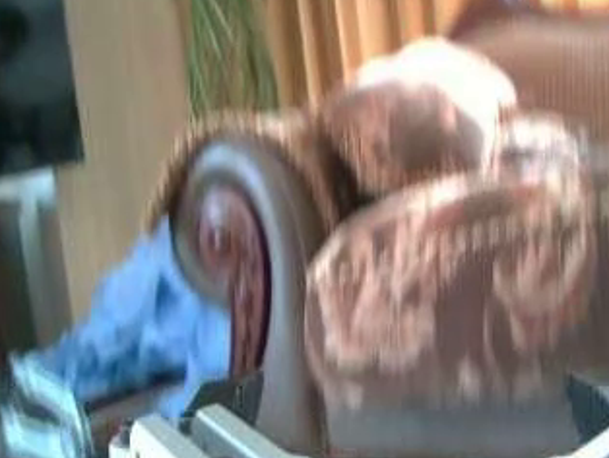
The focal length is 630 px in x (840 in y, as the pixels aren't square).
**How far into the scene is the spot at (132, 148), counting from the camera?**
roughly 267.2 cm

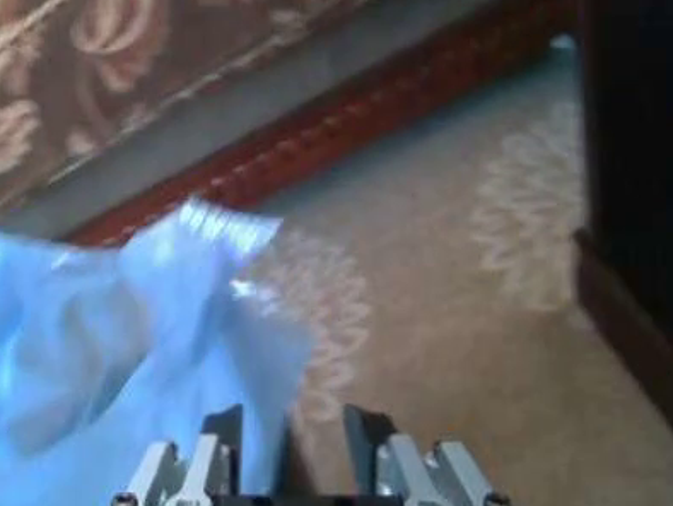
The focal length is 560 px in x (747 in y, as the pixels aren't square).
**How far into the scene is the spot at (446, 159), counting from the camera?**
roughly 95.3 cm

